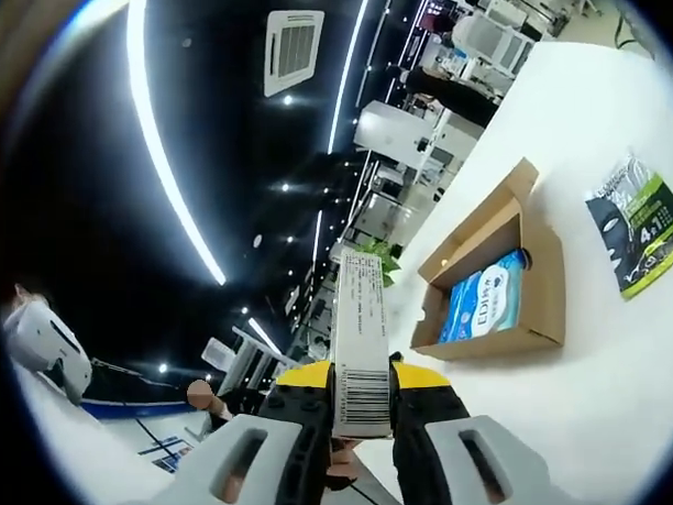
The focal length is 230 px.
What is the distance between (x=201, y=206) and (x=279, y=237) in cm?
215.6

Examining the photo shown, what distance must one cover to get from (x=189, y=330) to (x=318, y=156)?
3788mm

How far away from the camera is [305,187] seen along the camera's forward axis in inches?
171.75

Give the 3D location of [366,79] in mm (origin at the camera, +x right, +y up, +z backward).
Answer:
(599, 4026, -4249)

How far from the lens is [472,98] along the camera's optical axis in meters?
1.78

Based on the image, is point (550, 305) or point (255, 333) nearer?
point (550, 305)

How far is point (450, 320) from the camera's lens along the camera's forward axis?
1.224ft

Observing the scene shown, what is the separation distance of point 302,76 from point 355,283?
2.90 metres

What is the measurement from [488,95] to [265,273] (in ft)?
15.22

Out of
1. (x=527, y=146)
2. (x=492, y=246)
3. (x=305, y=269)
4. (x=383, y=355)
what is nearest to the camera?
(x=383, y=355)

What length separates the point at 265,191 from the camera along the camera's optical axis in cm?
328.8

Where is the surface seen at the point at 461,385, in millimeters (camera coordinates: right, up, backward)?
(209, -228, -305)

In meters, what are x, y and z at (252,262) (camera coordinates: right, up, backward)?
(-1.449, -0.161, -3.800)

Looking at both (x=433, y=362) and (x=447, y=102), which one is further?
(x=447, y=102)

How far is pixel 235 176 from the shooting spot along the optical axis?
2.54 m

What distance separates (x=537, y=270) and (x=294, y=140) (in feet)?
11.96

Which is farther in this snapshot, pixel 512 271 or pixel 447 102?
pixel 447 102

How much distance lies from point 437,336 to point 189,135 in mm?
2349

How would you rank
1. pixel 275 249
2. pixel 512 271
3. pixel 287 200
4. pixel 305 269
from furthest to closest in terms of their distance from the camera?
pixel 305 269 > pixel 275 249 > pixel 287 200 > pixel 512 271

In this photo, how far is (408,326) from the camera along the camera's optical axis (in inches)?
29.57

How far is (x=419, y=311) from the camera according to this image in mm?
714

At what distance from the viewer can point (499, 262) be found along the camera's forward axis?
288 millimetres

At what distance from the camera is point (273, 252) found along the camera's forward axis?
14.178ft
